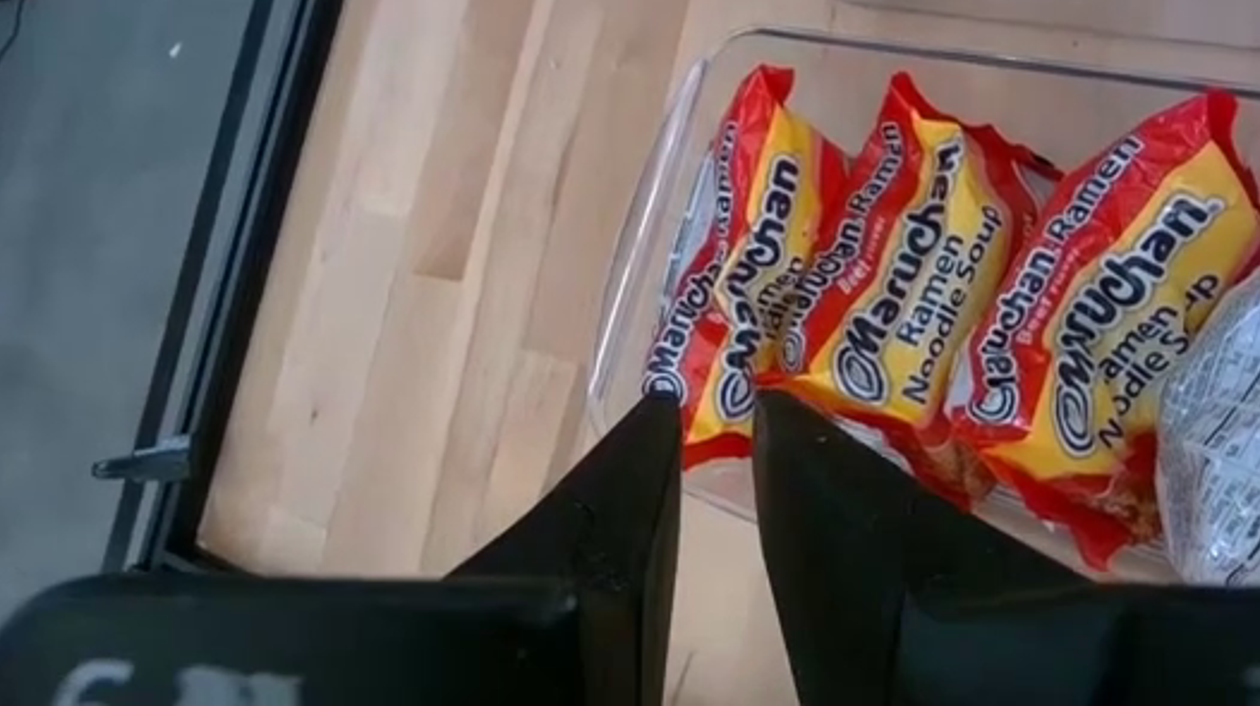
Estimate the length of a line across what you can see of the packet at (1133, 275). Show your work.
Real span ≈ 12.7 cm
Opposite edges: (1030, 509), (1215, 91)
Apparent span = sqrt((1215 - 1030)^2 + (509 - 91)^2) = 457 px
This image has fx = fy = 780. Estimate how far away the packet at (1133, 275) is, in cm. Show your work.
Distance from the camera = focal length * real span / apparent span = 780 * 12.7 / 457 = 21.7 cm
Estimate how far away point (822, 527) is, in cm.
7.4
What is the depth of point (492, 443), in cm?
39.7
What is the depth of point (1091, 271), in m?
0.229
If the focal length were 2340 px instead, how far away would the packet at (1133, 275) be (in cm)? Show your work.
Distance from the camera = focal length * real span / apparent span = 2340 * 12.7 / 457 = 65.0 cm
